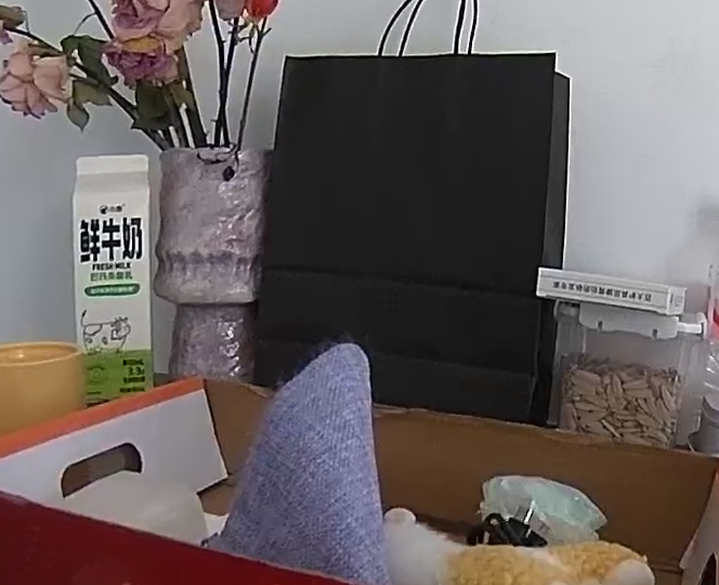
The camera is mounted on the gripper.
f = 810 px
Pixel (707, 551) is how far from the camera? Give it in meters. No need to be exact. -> Estimated at 0.33 meters.
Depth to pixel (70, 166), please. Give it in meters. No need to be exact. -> The camera is 0.94 meters from pixel (70, 166).
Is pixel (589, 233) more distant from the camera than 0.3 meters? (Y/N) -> Y.
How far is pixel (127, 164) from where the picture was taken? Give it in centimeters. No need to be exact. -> Its depth is about 75 centimeters.
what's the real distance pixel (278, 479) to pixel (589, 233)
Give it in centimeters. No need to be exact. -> Around 50 centimeters.
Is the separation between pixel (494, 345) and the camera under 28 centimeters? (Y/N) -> N.
